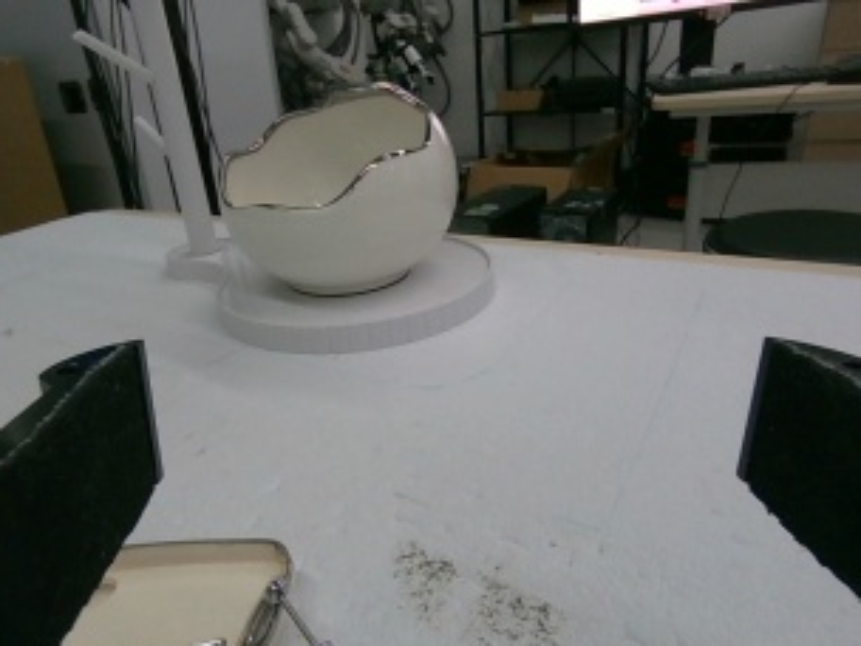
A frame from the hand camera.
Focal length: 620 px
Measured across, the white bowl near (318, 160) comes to 0.122 meters.
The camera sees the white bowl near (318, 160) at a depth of 0.387 meters.
